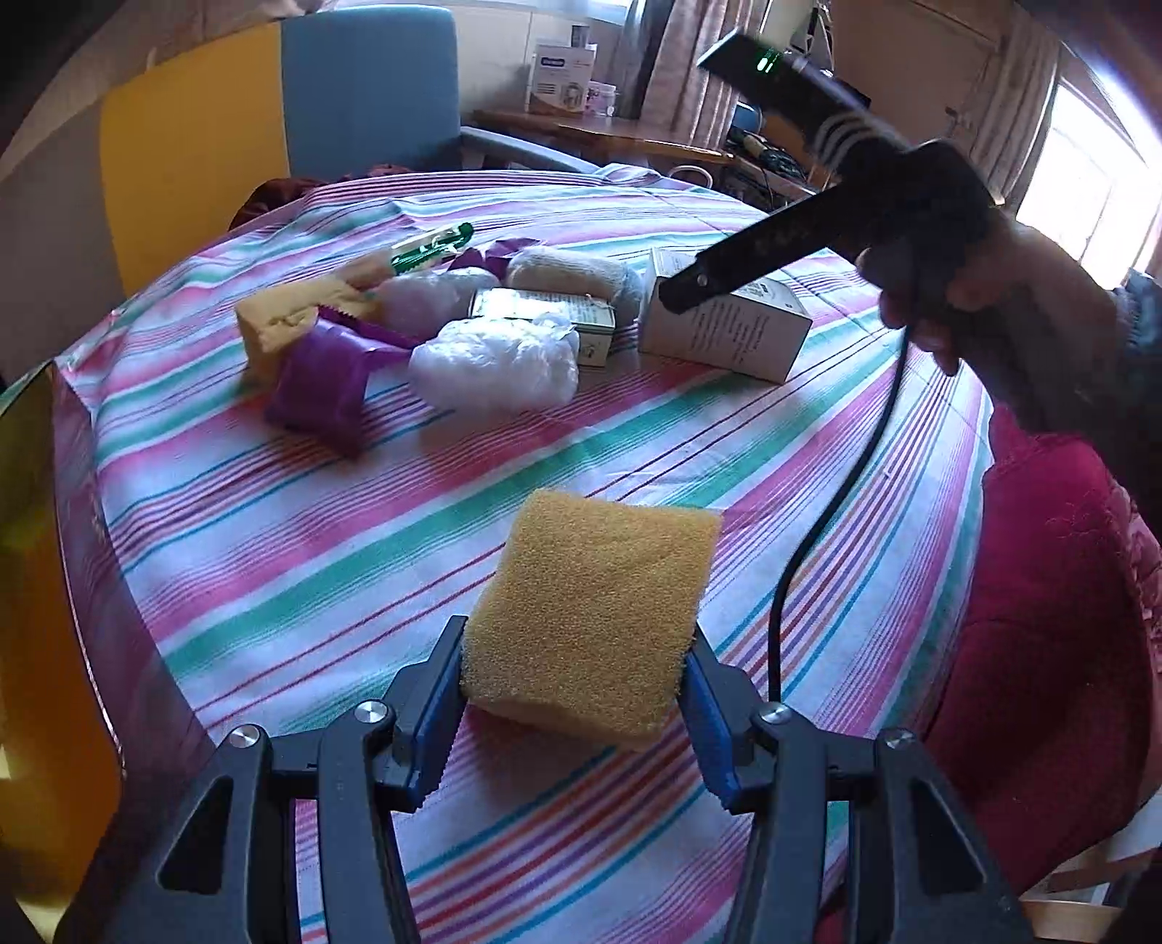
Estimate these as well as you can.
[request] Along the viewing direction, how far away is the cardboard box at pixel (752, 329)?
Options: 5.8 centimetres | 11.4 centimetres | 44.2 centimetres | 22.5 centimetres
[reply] 22.5 centimetres
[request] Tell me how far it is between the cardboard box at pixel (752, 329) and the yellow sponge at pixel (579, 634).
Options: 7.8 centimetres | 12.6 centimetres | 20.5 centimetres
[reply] 20.5 centimetres
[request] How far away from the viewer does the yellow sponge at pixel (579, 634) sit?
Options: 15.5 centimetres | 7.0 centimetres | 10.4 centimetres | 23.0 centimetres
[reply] 10.4 centimetres
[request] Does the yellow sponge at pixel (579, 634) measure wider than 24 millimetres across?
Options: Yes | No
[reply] Yes
